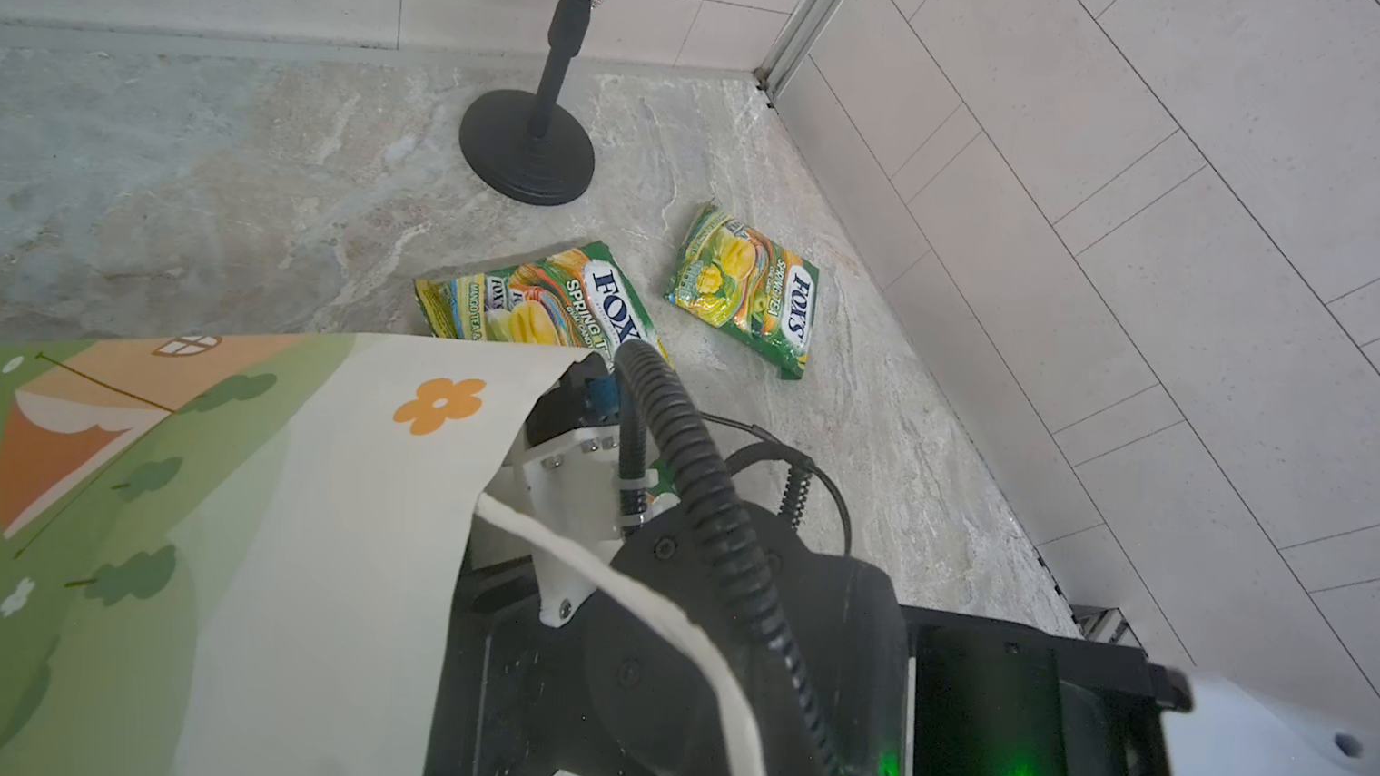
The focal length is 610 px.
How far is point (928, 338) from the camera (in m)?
0.74
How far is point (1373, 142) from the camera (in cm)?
45.4
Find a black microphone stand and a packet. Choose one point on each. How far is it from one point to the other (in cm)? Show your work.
Black microphone stand: pixel (525, 139), depth: about 52.2 cm
Packet: pixel (743, 282), depth: about 57.4 cm
Offset in the image plane: about 21.8 cm
Depth offset = 57.4 - 52.2 = 5.2 cm
Total distance = sqrt(offset in the image plane^2 + depth offset^2) = sqrt(21.8^2 + 5.2^2) = 22.4 cm
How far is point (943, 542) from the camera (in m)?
0.56
